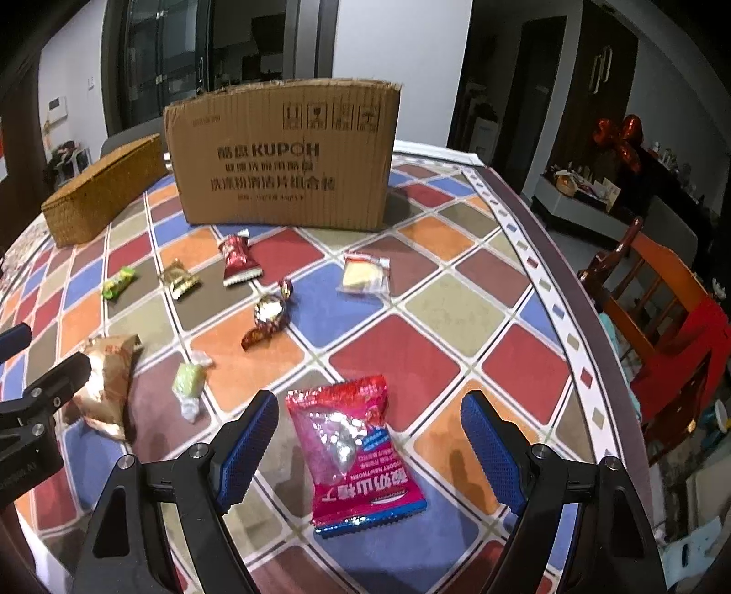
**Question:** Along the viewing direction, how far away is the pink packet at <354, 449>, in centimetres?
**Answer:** 12.5 cm

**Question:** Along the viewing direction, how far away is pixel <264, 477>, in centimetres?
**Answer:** 12.8 cm

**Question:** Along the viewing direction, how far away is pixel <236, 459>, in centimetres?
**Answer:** 7.0 cm

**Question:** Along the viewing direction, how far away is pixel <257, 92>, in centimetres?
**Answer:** 16.8 cm

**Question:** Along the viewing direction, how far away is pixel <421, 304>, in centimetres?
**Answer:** 22.4 cm

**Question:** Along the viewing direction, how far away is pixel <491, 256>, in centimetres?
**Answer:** 28.2 cm

